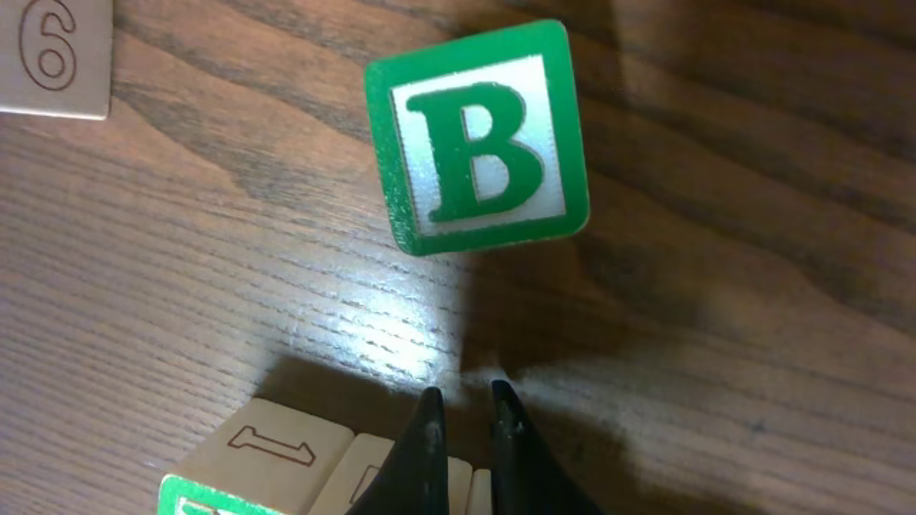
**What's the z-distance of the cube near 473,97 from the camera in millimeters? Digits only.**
67

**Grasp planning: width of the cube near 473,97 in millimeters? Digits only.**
30

